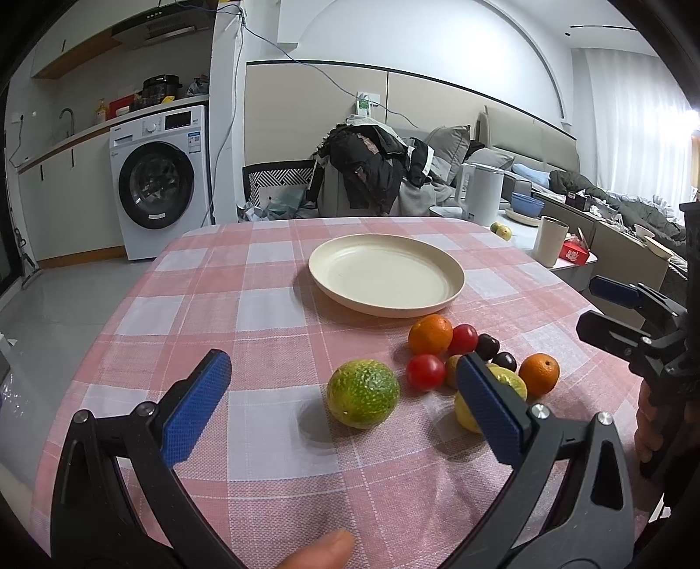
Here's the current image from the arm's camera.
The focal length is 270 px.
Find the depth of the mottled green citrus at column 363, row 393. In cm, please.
around 14.8cm
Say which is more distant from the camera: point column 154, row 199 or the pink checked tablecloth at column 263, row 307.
point column 154, row 199
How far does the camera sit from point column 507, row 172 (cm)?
around 164.7cm
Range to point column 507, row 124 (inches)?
around 72.3in
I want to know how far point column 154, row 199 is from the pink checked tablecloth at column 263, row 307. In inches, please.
around 58.0in
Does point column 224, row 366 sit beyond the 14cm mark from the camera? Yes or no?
no
